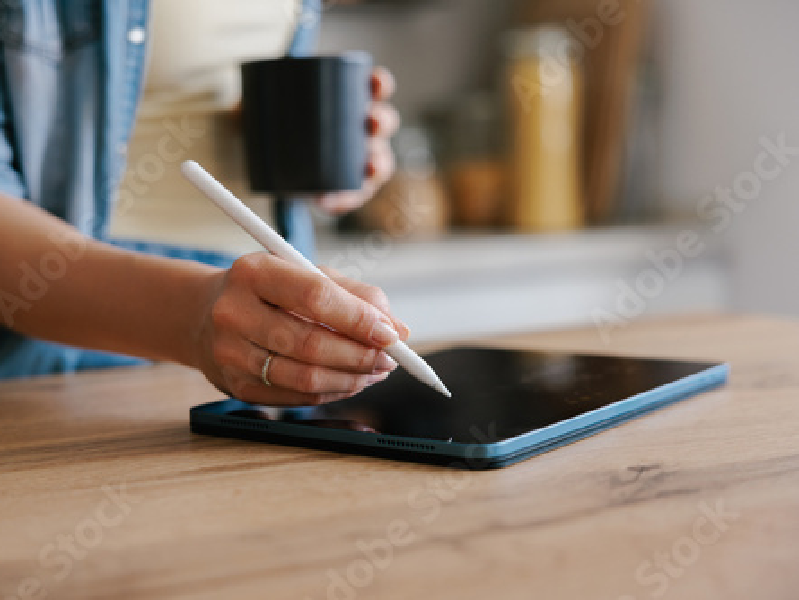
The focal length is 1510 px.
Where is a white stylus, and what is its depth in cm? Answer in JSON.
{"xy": [293, 257], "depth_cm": 71.0}
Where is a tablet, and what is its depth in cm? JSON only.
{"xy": [476, 406], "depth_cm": 70.9}
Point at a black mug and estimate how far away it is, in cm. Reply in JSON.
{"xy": [306, 123], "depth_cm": 95.2}
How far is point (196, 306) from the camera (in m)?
0.744
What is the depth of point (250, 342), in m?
0.709
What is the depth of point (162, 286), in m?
0.767
